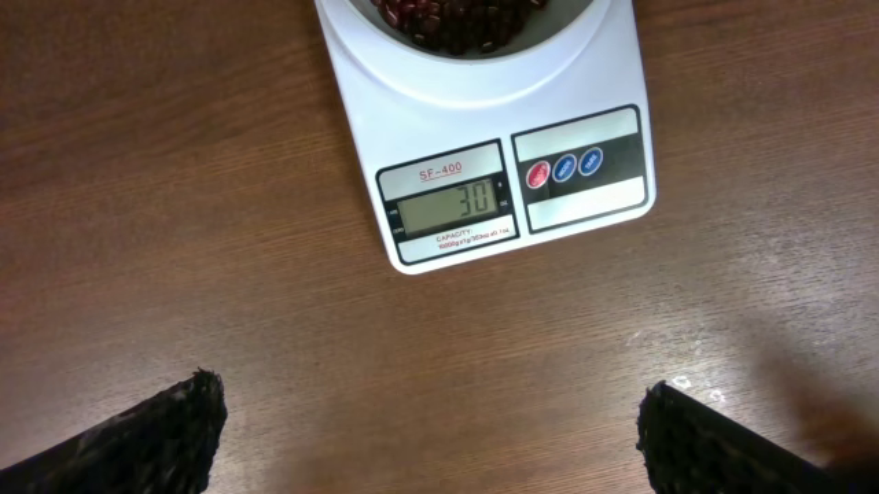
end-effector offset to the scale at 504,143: 3 centimeters right / 2 centimeters up / 16 centimeters forward
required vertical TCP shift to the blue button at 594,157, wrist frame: 1 centimeter up
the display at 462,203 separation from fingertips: 16 centimeters
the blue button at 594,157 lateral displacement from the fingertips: 8 centimeters right
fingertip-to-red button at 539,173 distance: 17 centimeters
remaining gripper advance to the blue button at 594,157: 16 centimeters
